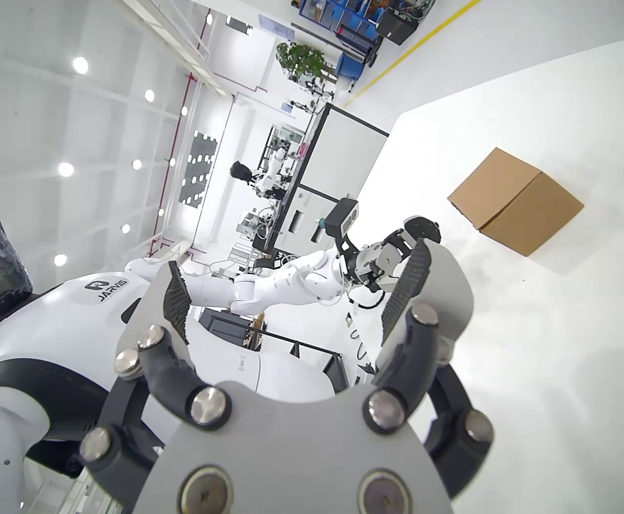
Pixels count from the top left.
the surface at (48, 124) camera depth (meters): 2.9
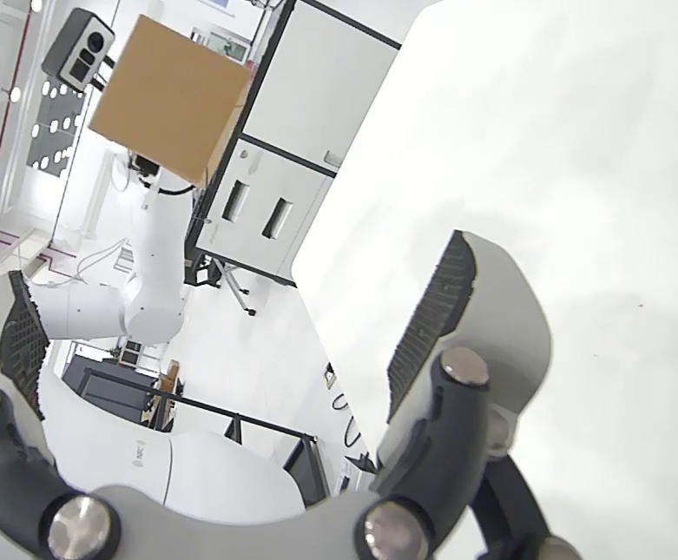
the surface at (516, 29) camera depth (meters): 0.5
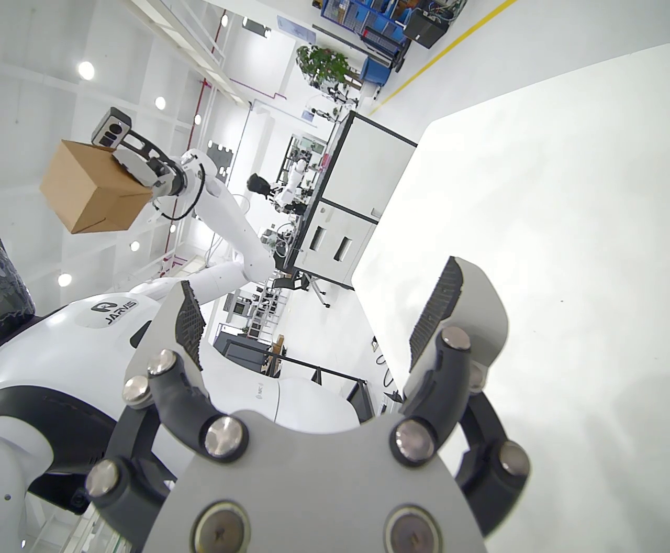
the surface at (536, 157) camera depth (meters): 0.4
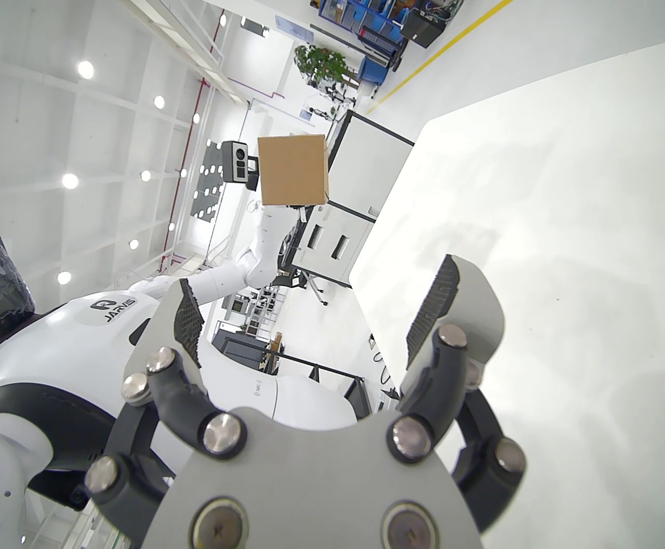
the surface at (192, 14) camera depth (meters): 3.8
